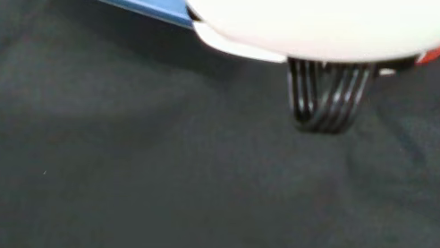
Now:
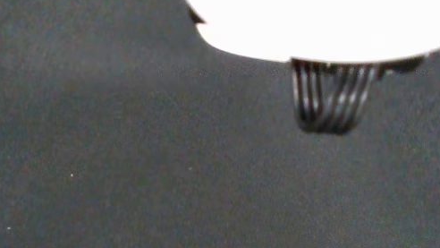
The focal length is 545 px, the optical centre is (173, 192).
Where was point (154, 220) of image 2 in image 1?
[100, 207]
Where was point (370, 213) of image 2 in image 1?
[232, 210]
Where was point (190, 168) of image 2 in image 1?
[127, 179]
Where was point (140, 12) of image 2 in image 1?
[114, 87]
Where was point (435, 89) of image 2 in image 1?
[290, 137]
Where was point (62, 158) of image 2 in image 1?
[54, 170]
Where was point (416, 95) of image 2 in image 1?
[277, 140]
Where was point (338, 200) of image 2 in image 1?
[213, 202]
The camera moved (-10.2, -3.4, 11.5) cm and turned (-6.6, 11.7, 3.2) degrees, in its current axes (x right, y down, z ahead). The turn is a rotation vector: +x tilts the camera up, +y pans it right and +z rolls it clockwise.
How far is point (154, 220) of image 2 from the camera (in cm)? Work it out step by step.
Match in image 1: (100, 207)
Lens distortion: small
Without the rotation = (100, 207) rotated by (6.6, -11.7, -3.2) degrees = (-19, 151)
Disparity in x = -19 - 154 = -173 px
Pixels from centre = -19 - 173 = -192 px
Depth = (focal length * move right - pixels from centre * move ahead) / disparity = (545 * (-10.2) - (-192) * 11.5) / (-173) = (-5559 - (-2208)) / (-173) = -3351 / (-173) = 19.4 cm
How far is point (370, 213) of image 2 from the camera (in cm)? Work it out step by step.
Match in image 1: (232, 210)
Lens distortion: small
Without the rotation = (232, 210) rotated by (6.6, -11.7, -3.2) degrees = (119, 147)
Disparity in x = 119 - 370 = -251 px
Pixels from centre = 119 - 173 = -54 px
Depth = (focal length * move right - pixels from centre * move ahead) / disparity = (545 * (-10.2) - (-54) * 11.5) / (-251) = (-5559 - (-621)) / (-251) = -4938 / (-251) = 19.7 cm
